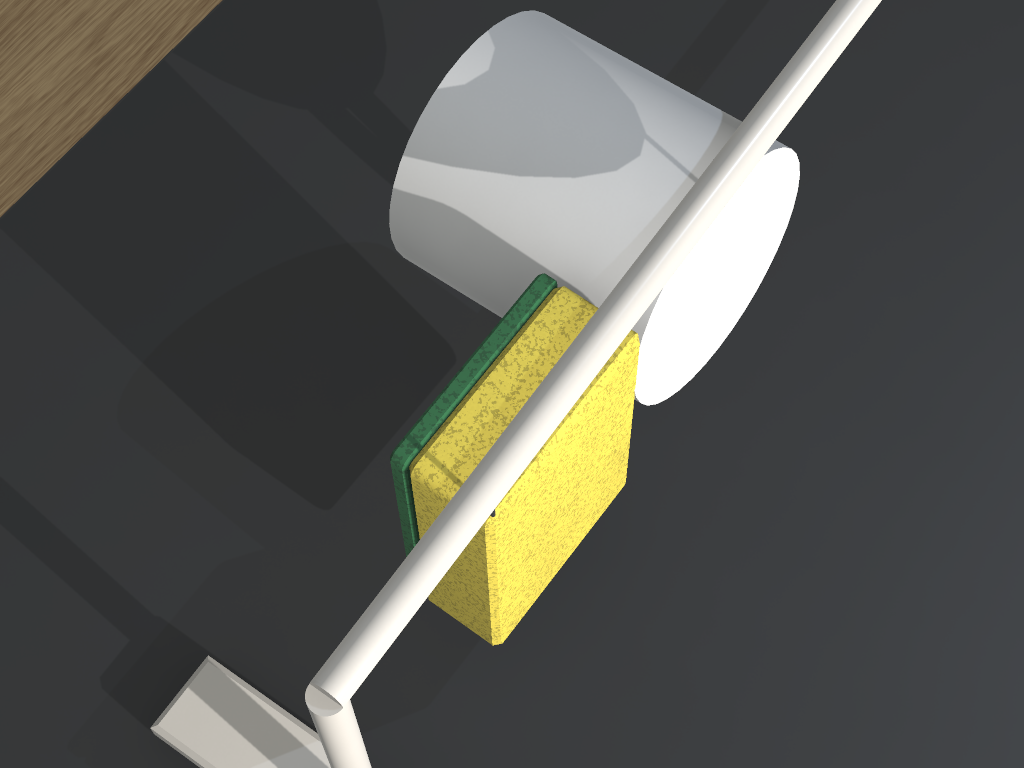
Can you see whether the surface at column 191, row 512 or the mug at pixel column 583, row 189 is farther from the camera? surface at column 191, row 512
Check whether the surface at column 787, row 103 lies at a greater depth than the surface at column 224, row 710. Reply YES or NO. NO
What depth does the camera see the surface at column 981, row 682 at in centimeters? 69.2
Check whether the distance from the camera to the surface at column 574, row 368 exceeds 70 cm. Reply YES or NO. NO
What is the direct line distance between the mug at pixel column 583, row 189 and the sponge at pixel column 548, row 482 in centimeters? 8.5
How much distance separates the camera from the sponge at pixel column 548, row 482 in centimeters? 59.1
From this vantage point, how far off is the surface at column 403, row 135 in centimeters? 78.2
